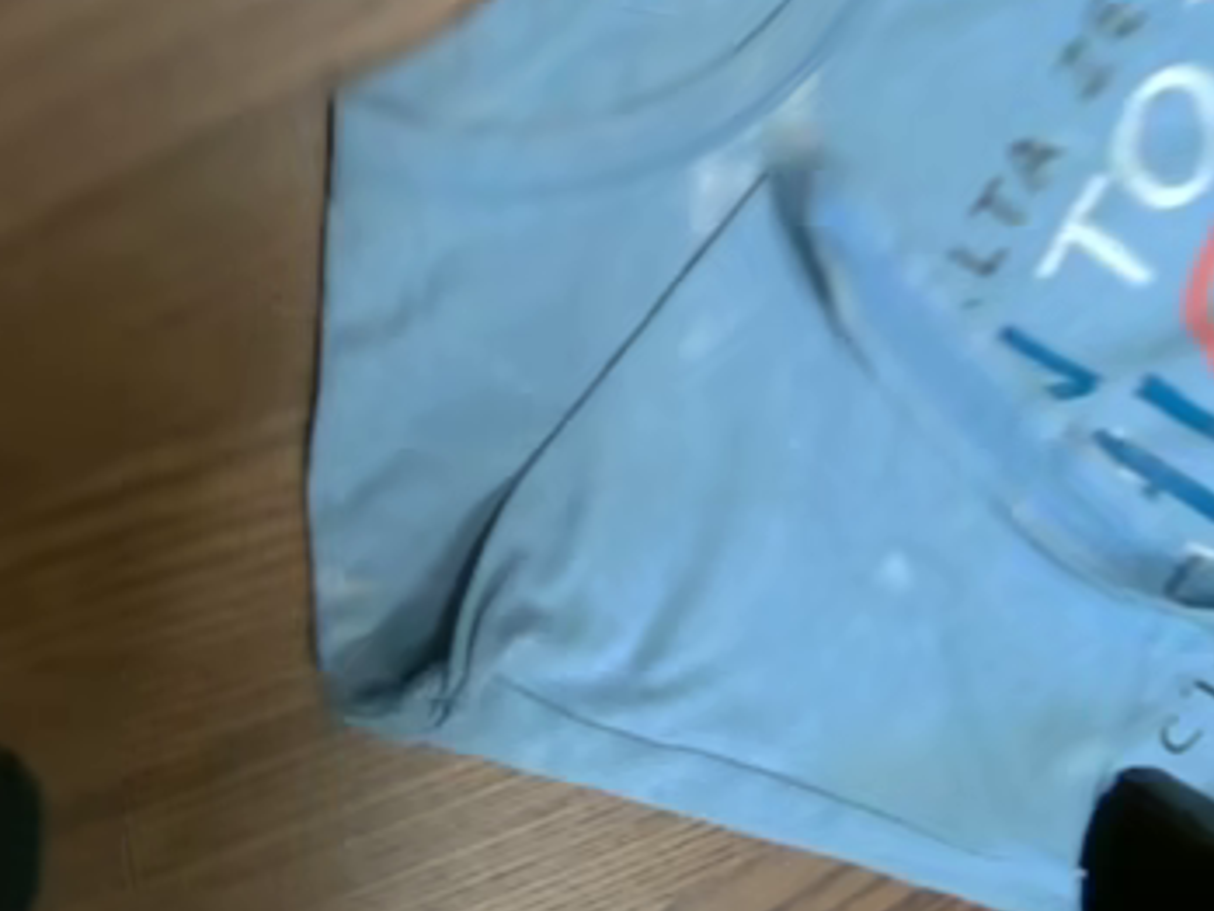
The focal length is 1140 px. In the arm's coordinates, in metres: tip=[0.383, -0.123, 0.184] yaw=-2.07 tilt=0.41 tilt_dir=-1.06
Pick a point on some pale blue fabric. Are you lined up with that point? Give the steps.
Pale blue fabric: at (819, 512)
Going straight down, the gripper lands at: (392, 462)
Error right in the image ≈ 0.114 m
Error up in the image ≈ -0.017 m
Image right, in the arm's axes = (cos(yaw), sin(yaw)) = (cos(-2.07), sin(-2.07)) = (-0.479, -0.878)
Image up, in the arm's axes = (-sin(yaw), cos(yaw)) = (0.878, -0.479)
Move = error right * image right + error up * image up = 0.114 * (-0.479, -0.878) + (-0.017) * (0.878, -0.479) = (-0.070, -0.092) m
Target = tip + move = (0.383, -0.123) + (-0.070, -0.092) = (0.313, -0.215) m
Length of the move = sqrt((-0.070)^2 + (-0.092)^2) = 0.116 m
Lined up (within 0.02 m)? 0.116 >= 0.02, so no
